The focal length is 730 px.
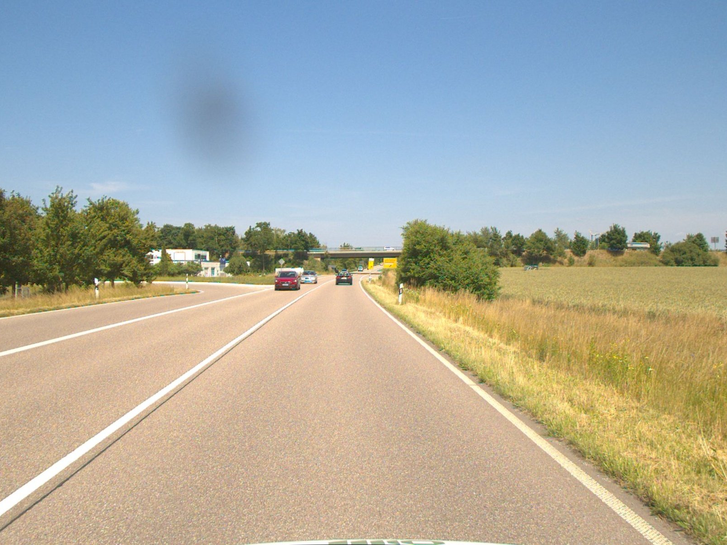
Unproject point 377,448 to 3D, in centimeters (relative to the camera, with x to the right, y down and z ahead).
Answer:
(12, 143, 628)

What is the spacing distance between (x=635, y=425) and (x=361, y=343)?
8794 millimetres

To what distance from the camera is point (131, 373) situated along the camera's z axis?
34.9 feet

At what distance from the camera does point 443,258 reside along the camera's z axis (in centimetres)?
5372

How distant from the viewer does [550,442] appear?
6.69m

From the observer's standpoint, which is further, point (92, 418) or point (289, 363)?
point (289, 363)

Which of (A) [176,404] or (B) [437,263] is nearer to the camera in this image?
(A) [176,404]

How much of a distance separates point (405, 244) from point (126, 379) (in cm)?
4914

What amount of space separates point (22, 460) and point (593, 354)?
10.5 meters

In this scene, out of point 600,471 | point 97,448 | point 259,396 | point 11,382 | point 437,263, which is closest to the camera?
point 600,471

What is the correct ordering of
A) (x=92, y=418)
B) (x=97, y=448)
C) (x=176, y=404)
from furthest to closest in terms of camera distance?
(x=176, y=404)
(x=92, y=418)
(x=97, y=448)

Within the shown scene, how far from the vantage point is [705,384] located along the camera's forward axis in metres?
8.90

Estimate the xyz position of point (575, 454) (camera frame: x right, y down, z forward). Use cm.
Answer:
(180, 148, 629)

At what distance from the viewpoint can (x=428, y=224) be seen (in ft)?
183

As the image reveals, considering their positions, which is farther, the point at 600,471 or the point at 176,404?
the point at 176,404

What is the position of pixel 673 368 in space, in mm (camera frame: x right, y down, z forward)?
(4268, 1259, 10211)

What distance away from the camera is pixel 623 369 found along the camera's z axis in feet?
37.3

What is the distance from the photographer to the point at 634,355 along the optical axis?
12.2m

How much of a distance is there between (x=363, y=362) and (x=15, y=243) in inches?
968

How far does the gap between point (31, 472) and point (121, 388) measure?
3.78m

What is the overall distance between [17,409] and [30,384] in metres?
1.70

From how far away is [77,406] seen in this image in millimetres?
8112

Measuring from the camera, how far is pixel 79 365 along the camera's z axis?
11.3m
